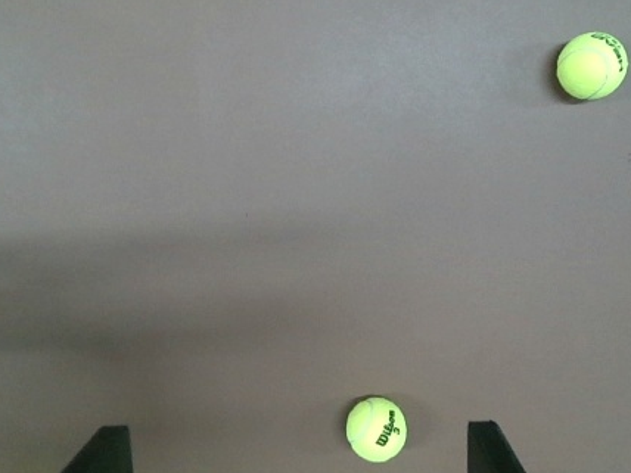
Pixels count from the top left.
The true width of the tennis ball at (x=591, y=59) is 6.4 centimeters.
The camera is separated from the tennis ball at (x=591, y=59) by 55.6 centimeters.
